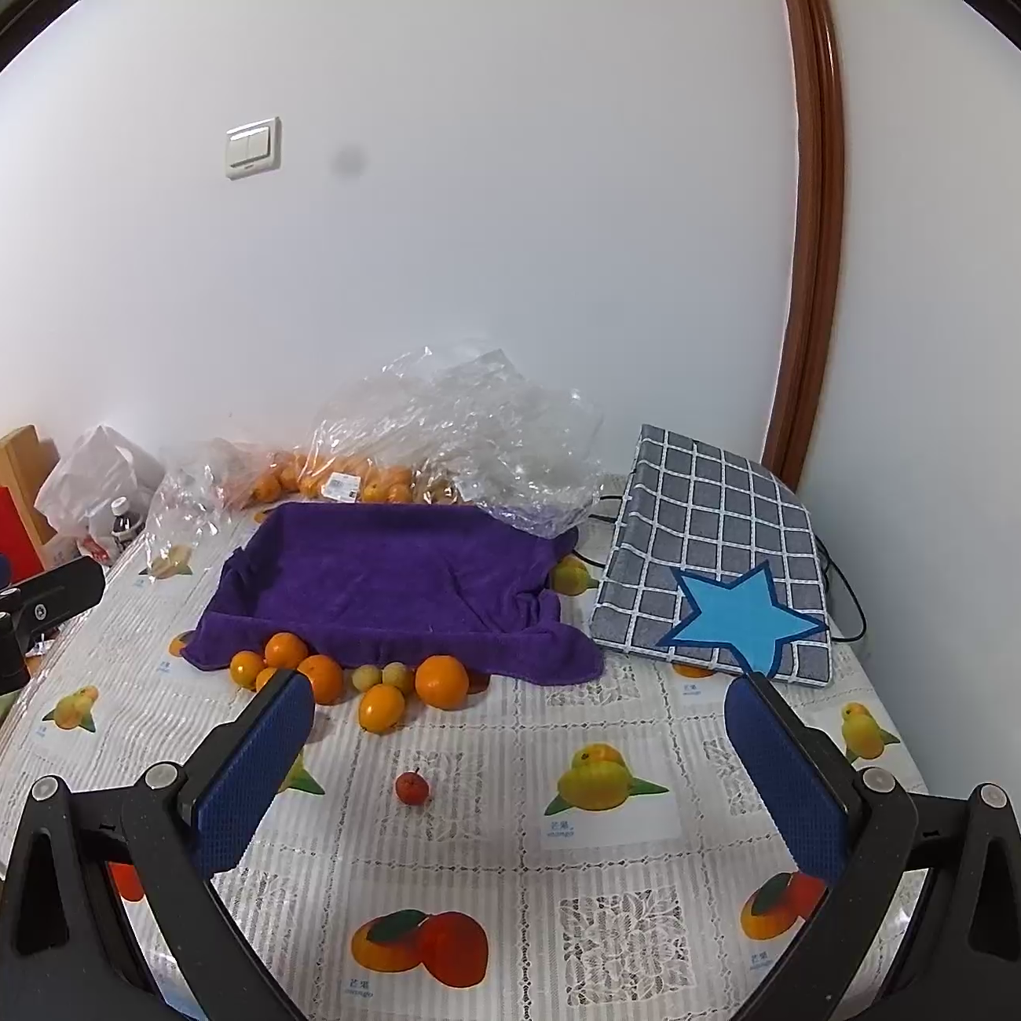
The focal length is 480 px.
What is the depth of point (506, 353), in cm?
64.6
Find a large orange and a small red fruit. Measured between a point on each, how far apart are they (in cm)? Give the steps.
Large orange: pixel (442, 682), depth ~ 35.5 cm
Small red fruit: pixel (412, 788), depth ~ 28.8 cm
Gap in the image plane ~ 6.0 cm
Depth gap = 35.5 - 28.8 = 6.7 cm
Total distance = sqrt(gap in the image plane**2 + depth gap**2) = sqrt(6.0**2 + 6.7**2) = 9.0 cm
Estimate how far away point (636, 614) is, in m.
0.434
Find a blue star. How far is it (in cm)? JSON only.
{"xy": [739, 615], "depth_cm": 43.0}
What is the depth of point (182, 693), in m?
0.346
